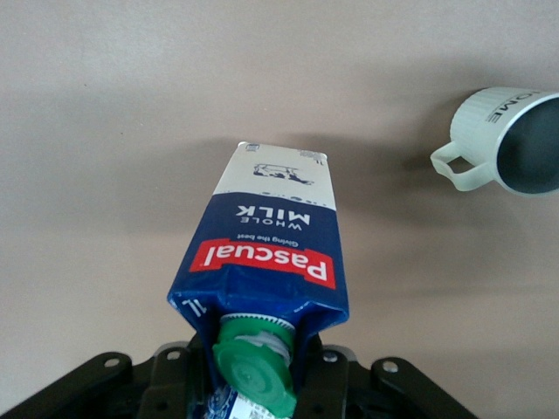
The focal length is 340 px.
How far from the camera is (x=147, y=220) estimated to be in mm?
414

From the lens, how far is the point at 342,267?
0.138 m

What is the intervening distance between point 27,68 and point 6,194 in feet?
0.521

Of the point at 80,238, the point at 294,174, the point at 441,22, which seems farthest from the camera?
the point at 80,238

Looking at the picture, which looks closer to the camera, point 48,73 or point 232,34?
point 232,34

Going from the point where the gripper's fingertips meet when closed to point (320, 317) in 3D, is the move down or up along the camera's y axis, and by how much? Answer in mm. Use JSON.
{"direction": "up", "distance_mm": 25}

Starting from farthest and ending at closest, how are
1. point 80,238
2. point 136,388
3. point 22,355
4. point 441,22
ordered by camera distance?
point 22,355
point 80,238
point 441,22
point 136,388

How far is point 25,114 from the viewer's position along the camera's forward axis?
1.204ft

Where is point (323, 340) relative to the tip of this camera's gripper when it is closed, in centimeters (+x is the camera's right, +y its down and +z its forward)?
(6.9, 12.0, 31.8)

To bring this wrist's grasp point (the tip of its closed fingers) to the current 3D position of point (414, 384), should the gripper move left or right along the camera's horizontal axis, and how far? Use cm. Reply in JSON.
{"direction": "right", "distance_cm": 5.0}

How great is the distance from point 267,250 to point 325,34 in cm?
26.3

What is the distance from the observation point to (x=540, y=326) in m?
0.450

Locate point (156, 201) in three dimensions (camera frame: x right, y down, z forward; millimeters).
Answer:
(-150, -14, 403)

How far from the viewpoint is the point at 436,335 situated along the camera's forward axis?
0.466 meters

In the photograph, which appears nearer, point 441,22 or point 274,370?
point 274,370

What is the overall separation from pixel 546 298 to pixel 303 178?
413 mm

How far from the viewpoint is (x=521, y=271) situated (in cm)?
41.6

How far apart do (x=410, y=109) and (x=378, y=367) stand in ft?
0.980

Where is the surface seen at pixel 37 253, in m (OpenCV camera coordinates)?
(-0.323, 0.053, 0.444)

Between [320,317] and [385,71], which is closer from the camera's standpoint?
[320,317]

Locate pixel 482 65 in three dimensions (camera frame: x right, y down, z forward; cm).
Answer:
(19.3, -14.3, 32.3)

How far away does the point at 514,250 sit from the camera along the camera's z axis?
0.404m

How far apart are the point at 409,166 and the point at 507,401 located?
422mm

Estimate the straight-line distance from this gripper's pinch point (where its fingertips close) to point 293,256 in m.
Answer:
0.055

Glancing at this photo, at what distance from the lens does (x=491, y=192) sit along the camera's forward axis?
0.376 metres

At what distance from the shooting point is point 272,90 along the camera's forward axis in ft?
1.126

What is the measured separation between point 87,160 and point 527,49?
46.9 centimetres
